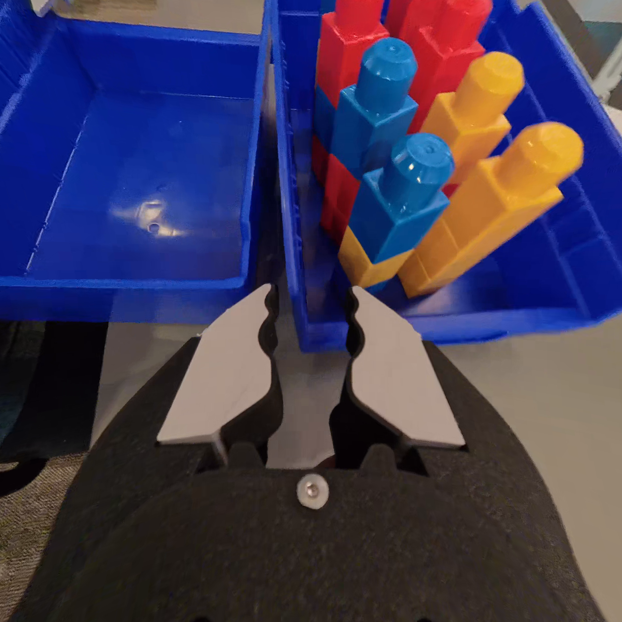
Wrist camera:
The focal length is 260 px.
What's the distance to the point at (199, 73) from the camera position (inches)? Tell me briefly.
The point at (199, 73) has a depth from the camera of 11 inches.
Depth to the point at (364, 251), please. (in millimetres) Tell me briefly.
From the lens, the point at (364, 251) is about 156 millimetres away.
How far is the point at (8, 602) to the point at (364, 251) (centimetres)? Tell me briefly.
The point at (8, 602) and the point at (364, 251) sit about 127 centimetres from each other.
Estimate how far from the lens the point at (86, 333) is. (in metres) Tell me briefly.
The distance from the camera to the point at (86, 333) is 0.26 metres.
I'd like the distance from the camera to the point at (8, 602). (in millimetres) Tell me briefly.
The point at (8, 602) lies at roughly 690 millimetres from the camera.
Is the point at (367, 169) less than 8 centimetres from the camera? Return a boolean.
false
